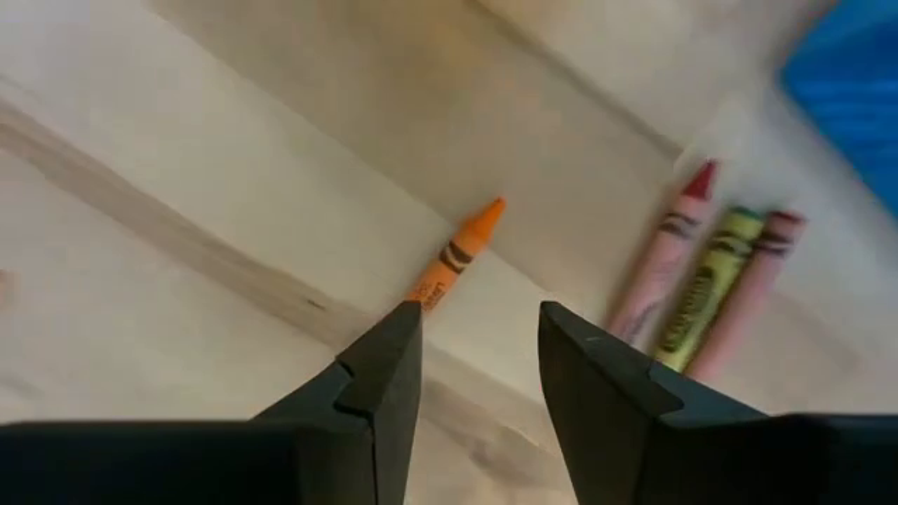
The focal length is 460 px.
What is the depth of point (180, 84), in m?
0.124
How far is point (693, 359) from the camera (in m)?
0.144
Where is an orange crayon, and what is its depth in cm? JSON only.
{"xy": [469, 240], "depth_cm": 13.2}
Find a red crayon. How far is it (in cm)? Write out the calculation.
Position in the image: (650, 289)
Edge pixels: (652, 242), (685, 259)
Span in pixels = √((685 − 652)² + (259 − 242)²) = 37 px
Actual span ≈ 1.1 cm
Distance from the camera = focal length × actual span ÷ span in pixels = 460 × 1.1 ÷ 37 = 13.7 cm
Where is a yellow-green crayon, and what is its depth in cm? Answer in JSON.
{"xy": [740, 229], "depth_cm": 13.4}
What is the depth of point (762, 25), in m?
0.128
